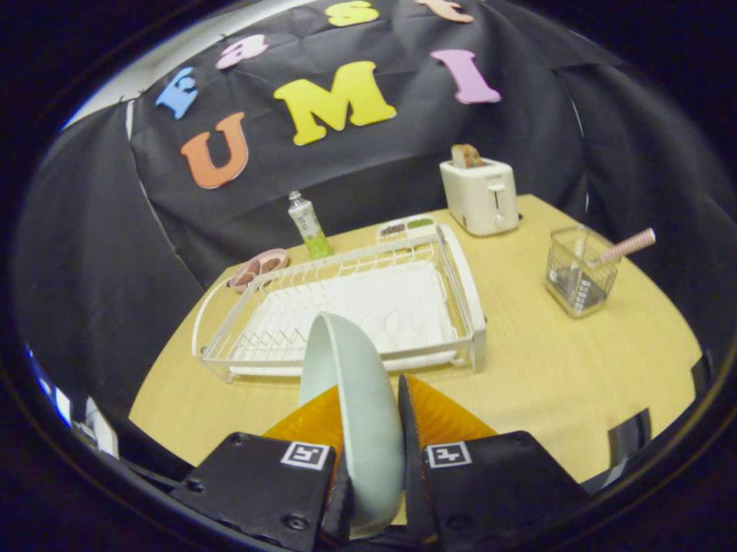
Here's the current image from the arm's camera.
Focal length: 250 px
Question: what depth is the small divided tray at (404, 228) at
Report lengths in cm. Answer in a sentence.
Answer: From the viewpoint of this photo, the small divided tray at (404, 228) is 70.1 centimetres away.

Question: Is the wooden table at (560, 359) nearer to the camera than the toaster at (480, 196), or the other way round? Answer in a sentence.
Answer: In the depth comparison of the toaster at (480, 196) and the wooden table at (560, 359), the closer one is the wooden table.

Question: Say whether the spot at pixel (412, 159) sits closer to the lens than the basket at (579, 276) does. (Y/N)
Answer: N

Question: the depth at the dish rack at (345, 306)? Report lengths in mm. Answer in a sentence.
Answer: In this image, the depth of the dish rack at (345, 306) is roughly 433 millimetres.

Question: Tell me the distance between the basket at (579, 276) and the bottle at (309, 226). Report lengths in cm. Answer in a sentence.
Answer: distance from the basket at (579, 276) to the bottle at (309, 226) is roughly 55.5 centimetres

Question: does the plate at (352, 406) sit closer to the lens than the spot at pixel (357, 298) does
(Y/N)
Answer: Y

